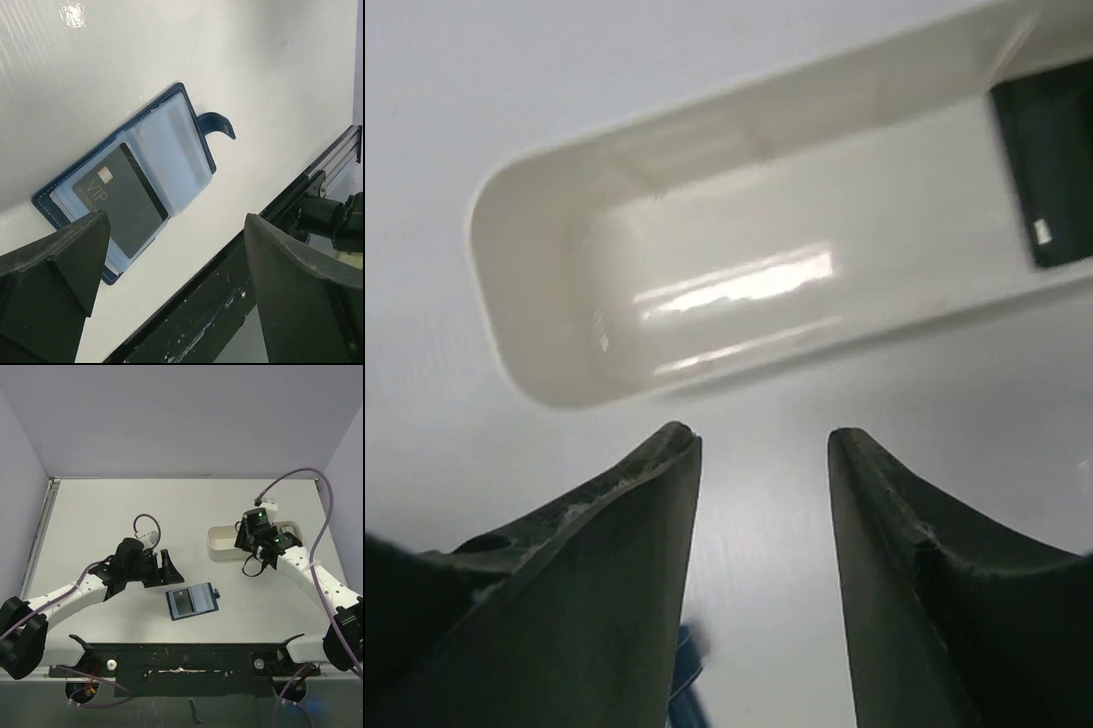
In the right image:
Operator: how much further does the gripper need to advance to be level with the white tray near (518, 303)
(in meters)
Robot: 0.117 meters.
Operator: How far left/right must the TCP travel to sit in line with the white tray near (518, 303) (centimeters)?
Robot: 11.9 centimeters to the left.
